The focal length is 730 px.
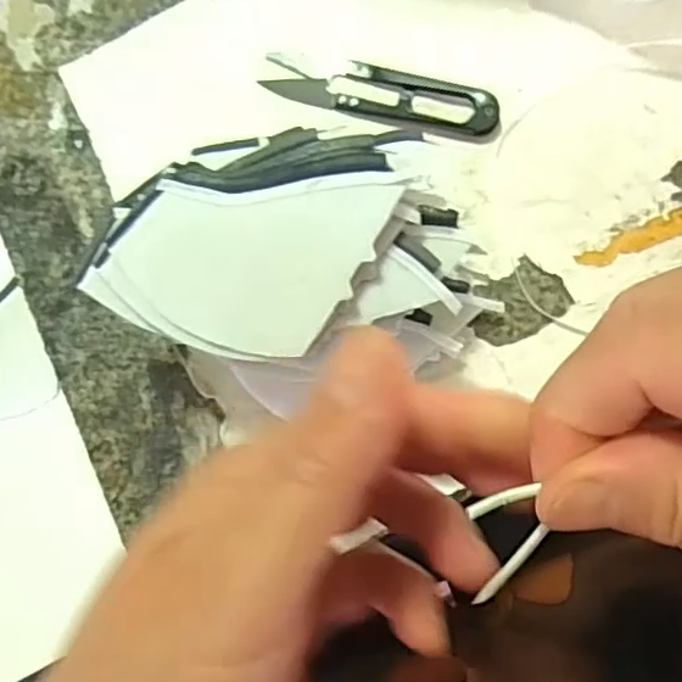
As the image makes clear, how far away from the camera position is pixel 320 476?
13.8 cm

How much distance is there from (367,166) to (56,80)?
18.6 cm

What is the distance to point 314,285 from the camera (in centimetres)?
22.4

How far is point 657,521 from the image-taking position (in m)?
0.142

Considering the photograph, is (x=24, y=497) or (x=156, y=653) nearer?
(x=156, y=653)

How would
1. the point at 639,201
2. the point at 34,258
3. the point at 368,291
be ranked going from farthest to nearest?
the point at 34,258 → the point at 639,201 → the point at 368,291

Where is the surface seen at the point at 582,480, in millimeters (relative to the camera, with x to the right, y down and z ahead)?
(48, 28, 144)

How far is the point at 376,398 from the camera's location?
0.142m

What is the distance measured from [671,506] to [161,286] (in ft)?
0.519

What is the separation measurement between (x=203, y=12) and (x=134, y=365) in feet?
0.533

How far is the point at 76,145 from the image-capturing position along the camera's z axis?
0.328 metres

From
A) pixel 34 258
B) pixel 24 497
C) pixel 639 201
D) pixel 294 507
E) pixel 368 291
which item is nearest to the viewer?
pixel 294 507

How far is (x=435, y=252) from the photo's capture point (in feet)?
0.790

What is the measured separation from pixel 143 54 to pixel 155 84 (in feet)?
0.055

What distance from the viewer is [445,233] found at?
0.243 metres

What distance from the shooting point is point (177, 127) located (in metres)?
0.322

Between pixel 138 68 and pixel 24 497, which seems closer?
pixel 138 68

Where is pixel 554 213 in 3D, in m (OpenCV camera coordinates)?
(0.088, -0.052, 0.299)

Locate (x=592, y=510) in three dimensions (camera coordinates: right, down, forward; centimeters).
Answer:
(5.0, 3.4, 14.4)

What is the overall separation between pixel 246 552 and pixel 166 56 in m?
0.261

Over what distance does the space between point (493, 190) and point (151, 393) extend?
0.169 metres

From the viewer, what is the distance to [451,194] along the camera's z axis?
0.999 feet
